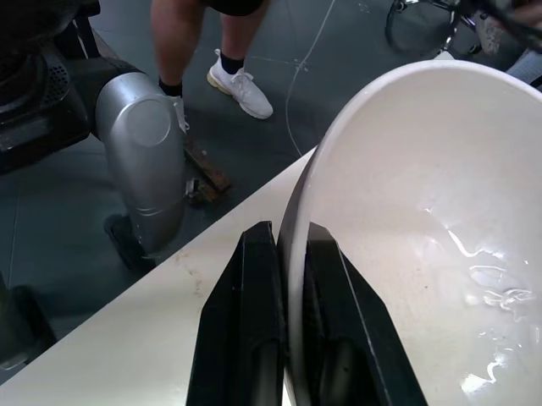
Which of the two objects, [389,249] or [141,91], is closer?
[389,249]

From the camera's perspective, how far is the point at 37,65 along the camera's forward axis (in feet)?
1.038

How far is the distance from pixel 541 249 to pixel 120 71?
0.407 m

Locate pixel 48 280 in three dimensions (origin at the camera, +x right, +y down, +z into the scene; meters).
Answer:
(-0.541, 0.194, 0.822)

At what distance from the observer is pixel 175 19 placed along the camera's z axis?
2.483ft

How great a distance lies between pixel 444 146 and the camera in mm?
130

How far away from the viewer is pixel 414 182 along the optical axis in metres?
0.136

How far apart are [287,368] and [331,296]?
0.017m

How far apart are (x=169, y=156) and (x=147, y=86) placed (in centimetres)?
8.8

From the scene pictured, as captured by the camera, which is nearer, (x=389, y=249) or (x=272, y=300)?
(x=272, y=300)

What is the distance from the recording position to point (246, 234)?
80mm

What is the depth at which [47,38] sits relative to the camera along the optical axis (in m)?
0.278

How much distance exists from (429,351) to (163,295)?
0.165 m

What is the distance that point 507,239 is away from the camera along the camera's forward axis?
14.4 cm

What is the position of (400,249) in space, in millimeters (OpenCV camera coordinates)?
(55, 19, 137)

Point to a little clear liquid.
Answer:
(487,283)

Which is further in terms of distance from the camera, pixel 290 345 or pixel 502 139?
pixel 502 139

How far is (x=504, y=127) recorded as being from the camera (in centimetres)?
12.3
